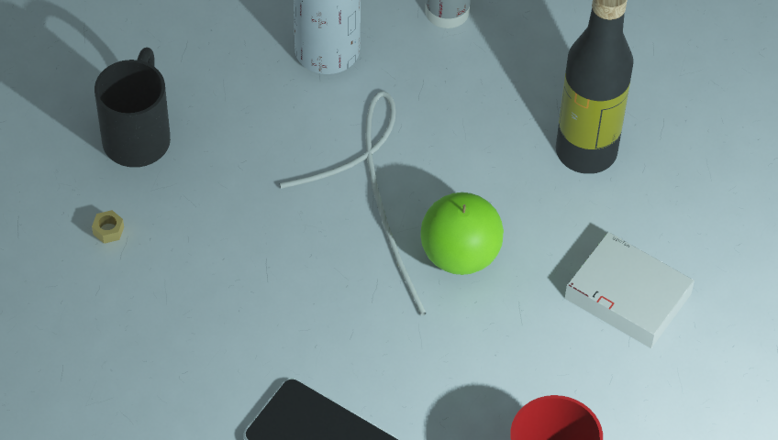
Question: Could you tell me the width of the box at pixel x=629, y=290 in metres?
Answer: 0.10 metres

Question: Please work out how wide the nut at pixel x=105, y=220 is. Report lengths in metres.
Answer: 0.03 metres

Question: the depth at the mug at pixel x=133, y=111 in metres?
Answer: 2.20 metres

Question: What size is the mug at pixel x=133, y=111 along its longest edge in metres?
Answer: 0.10 metres

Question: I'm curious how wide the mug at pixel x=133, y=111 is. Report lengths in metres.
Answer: 0.06 metres

